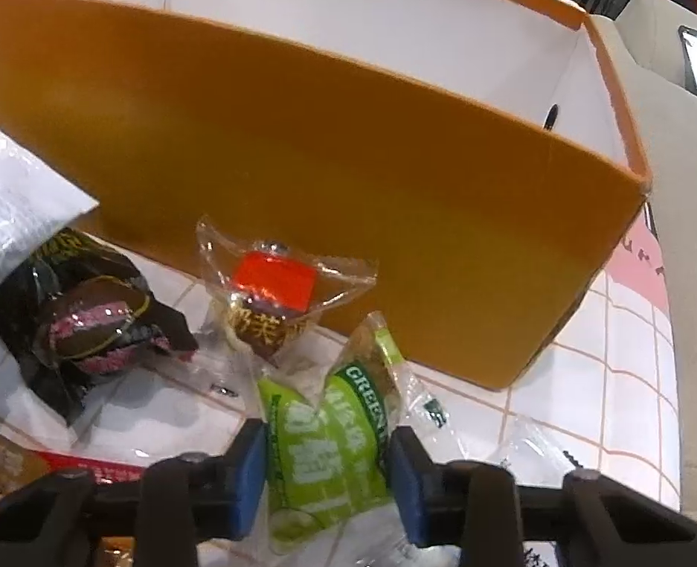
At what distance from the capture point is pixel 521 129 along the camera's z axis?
0.15m

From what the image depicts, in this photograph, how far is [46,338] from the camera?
0.554 feet

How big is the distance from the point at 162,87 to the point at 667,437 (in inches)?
10.55

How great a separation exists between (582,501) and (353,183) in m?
0.12

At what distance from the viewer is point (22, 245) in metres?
0.16

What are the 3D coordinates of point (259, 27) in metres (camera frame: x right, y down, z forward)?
(-0.061, -0.181, 0.361)

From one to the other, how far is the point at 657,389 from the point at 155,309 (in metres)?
0.24

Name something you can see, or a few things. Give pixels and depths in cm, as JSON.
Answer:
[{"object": "green packet", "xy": [332, 452], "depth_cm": 13.2}]

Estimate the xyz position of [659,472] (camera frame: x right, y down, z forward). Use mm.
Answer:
(144, 85, 217)

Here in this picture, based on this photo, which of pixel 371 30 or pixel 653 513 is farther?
pixel 371 30

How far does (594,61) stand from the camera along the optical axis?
10.16 inches

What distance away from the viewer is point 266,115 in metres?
0.17

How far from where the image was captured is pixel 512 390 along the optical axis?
0.754ft

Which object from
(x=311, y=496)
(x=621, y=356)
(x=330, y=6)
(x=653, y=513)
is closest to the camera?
(x=653, y=513)

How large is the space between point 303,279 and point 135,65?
3.71 inches

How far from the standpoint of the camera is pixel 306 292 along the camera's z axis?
0.612 feet

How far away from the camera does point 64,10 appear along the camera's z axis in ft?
0.52

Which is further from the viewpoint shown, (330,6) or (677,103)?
(677,103)
